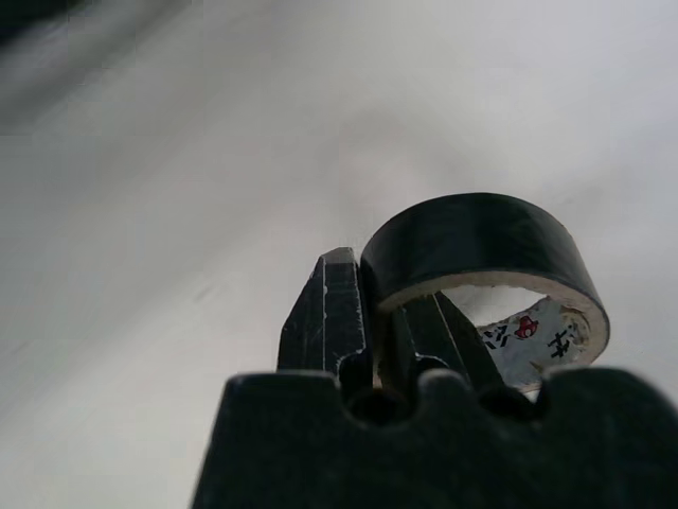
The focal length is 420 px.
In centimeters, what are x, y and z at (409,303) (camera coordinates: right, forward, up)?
(1.3, 7.3, -0.9)

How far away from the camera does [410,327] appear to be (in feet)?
0.228

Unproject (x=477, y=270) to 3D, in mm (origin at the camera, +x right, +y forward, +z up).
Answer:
(24, 70, -3)

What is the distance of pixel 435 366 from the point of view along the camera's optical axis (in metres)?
0.065

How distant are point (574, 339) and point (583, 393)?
0.110ft

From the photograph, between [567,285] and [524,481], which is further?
[567,285]

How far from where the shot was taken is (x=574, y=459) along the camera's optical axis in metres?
0.049

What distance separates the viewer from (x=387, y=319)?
0.077m

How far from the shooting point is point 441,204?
3.35 inches

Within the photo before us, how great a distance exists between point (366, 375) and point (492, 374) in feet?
0.063

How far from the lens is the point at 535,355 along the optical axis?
9.9 centimetres

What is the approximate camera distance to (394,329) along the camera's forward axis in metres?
0.074

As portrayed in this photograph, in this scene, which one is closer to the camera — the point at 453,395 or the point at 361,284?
the point at 453,395

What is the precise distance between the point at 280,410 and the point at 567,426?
0.120 feet

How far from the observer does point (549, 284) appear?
7.2cm

